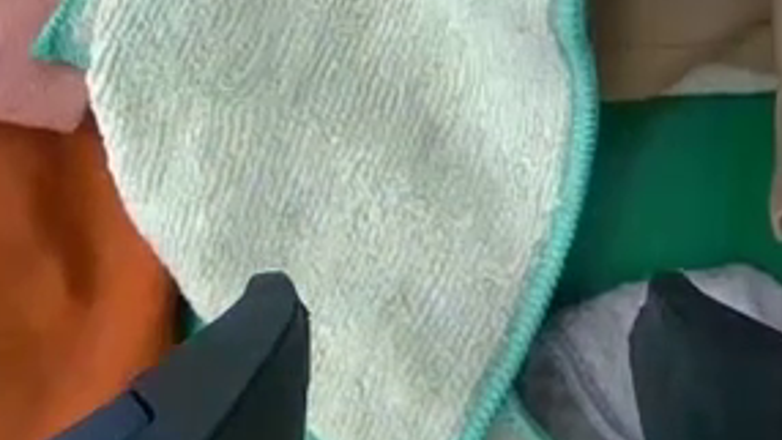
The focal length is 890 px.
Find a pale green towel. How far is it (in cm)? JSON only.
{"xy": [354, 50], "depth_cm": 20.2}
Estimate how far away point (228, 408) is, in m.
0.070
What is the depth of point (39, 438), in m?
0.214
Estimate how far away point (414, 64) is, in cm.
20.2
